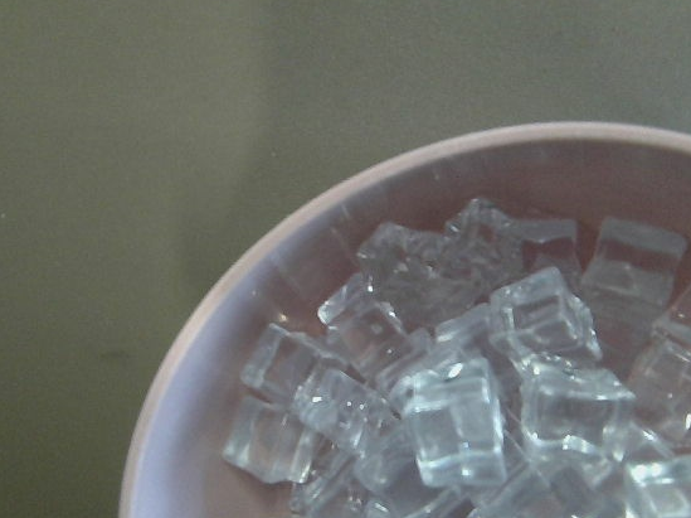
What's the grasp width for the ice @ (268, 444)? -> about 2.6 centimeters
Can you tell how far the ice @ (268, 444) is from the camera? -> about 18.4 centimeters
